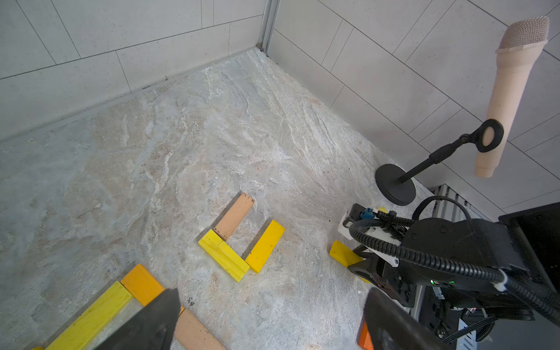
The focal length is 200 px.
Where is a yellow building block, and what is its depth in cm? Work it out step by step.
Position in the image: (92, 321)
Endpoints: (81, 314), (98, 332)
Apparent size = √((98 - 81)² + (332 - 314)²) = 25 px
True size ≈ 3.0 cm
Distance from the camera = focal length × true size / apparent size = 200 × 3.0 / 25 = 24.0 cm
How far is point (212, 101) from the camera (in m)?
0.481
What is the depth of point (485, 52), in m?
0.422
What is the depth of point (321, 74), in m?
0.653
